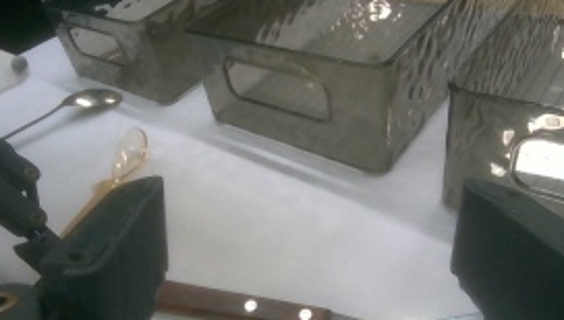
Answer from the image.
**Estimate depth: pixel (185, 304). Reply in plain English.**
Close to 21.8 cm.

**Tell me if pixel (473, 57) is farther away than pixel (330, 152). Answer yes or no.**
no

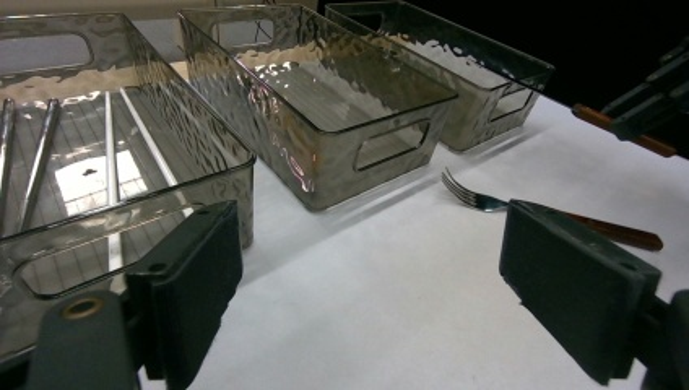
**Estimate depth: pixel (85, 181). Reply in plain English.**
Close to 26.7 cm.

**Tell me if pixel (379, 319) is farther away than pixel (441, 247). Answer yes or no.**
no

